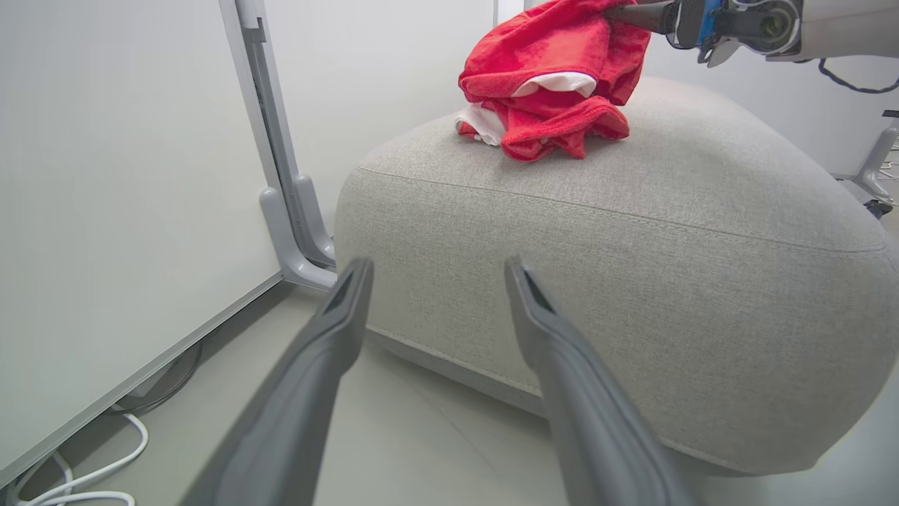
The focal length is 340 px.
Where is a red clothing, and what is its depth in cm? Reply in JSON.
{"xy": [555, 92], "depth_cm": 31.7}
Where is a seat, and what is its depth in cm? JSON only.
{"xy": [632, 246], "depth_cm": 27.6}
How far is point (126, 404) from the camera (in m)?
0.492
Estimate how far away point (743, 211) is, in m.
0.258
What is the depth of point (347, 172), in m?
0.774
